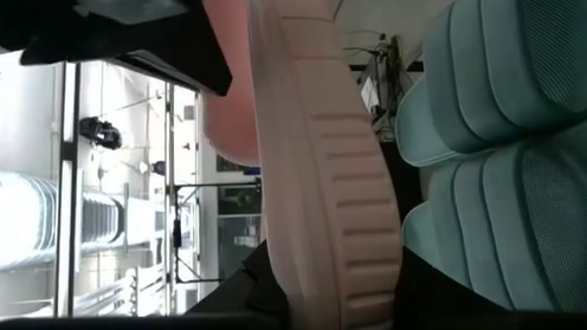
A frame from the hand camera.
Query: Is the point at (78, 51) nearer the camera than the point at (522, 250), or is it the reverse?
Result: Of the point at (78, 51) and the point at (522, 250), the shallower in depth is the point at (78, 51).
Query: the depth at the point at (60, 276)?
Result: The point at (60, 276) is at a depth of 2422mm.
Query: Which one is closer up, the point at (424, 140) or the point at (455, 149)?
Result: Out of the point at (424, 140) and the point at (455, 149), closest to the camera is the point at (455, 149).
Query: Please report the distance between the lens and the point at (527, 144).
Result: In this image, the depth of the point at (527, 144) is roughly 198mm.
